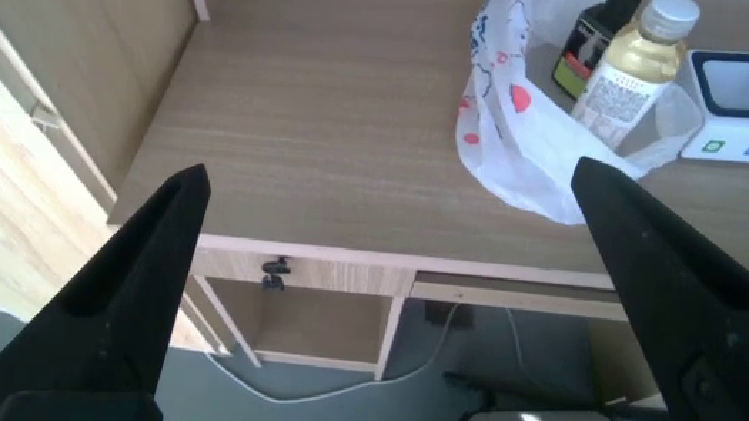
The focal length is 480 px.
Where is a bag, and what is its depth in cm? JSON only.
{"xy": [524, 143], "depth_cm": 44.8}
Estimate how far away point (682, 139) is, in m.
0.445
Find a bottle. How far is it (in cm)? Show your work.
Position in the image: (635, 72)
Endpoints: (611, 41), (665, 85)
Apparent span = sqrt((665 - 611)^2 + (85 - 41)^2) = 70 px
True span: about 6.0 cm
Distance from the camera = focal length * true span / apparent span = 480 * 6.0 / 70 = 41.1 cm
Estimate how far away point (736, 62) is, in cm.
51.4
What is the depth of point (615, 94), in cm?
43.6
